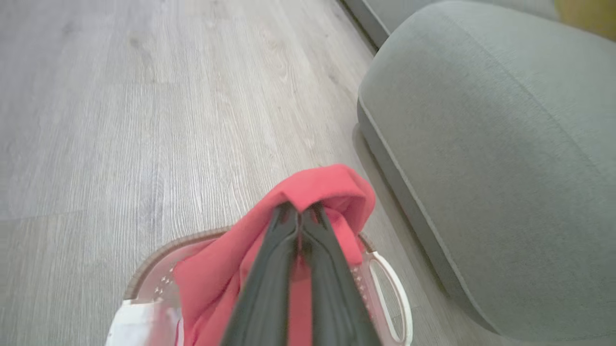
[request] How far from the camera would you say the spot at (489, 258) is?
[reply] 32.5 centimeters.
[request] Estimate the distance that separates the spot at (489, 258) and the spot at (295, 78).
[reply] 62.5 centimeters.
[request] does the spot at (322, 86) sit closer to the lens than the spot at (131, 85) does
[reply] Nope.
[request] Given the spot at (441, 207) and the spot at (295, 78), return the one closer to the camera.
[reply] The spot at (441, 207).
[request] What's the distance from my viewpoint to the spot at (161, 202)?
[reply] 42.8 centimeters.
